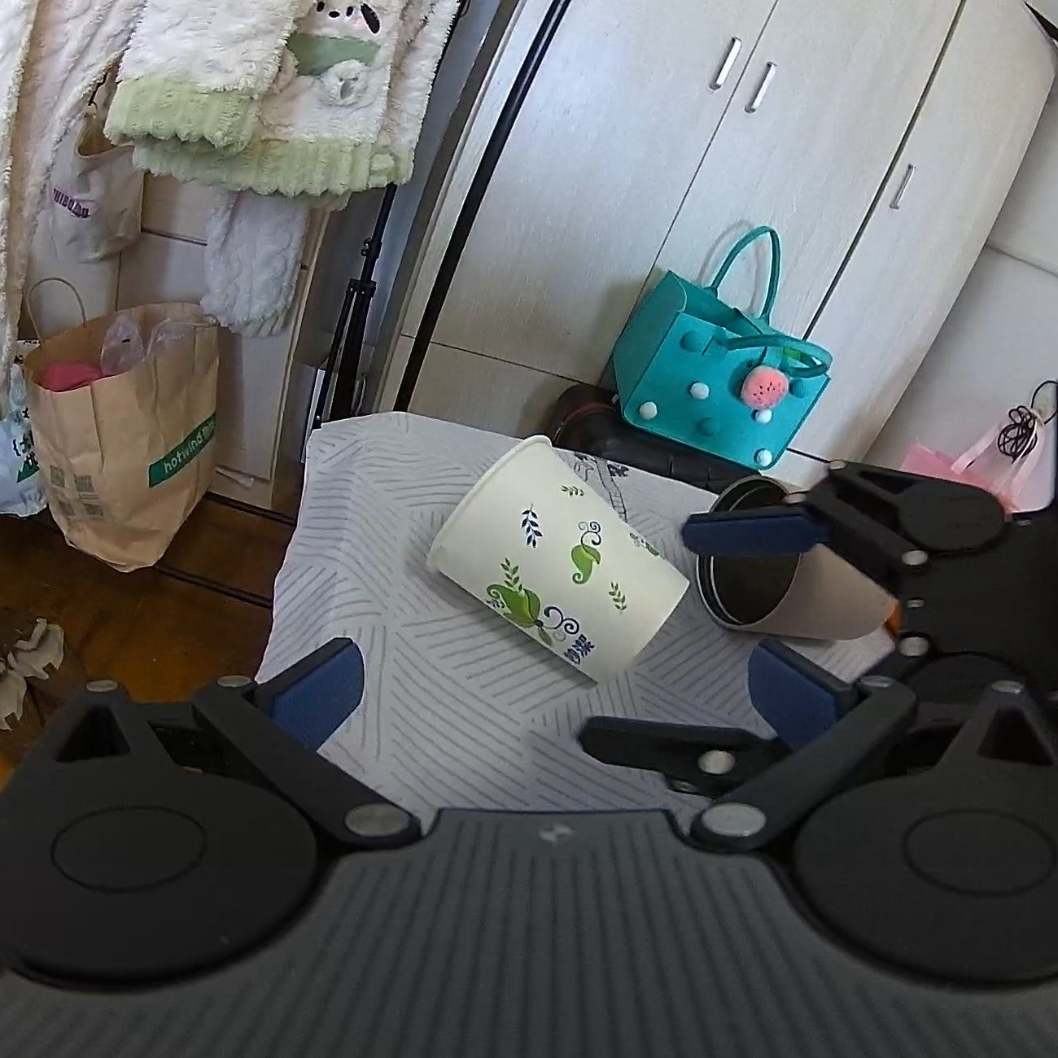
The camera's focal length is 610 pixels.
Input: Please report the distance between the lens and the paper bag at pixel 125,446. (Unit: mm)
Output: Somewhere near 660 mm.
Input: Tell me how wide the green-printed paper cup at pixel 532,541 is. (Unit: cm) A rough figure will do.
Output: 6 cm
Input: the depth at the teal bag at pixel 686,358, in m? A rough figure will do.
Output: 0.82 m.
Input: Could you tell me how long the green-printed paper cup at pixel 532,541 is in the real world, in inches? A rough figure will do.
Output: I'd say 3 in.
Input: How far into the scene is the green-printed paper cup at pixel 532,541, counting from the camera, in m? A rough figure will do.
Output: 0.21 m or so.
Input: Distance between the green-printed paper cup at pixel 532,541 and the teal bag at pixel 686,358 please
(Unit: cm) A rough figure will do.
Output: I'd say 68 cm.
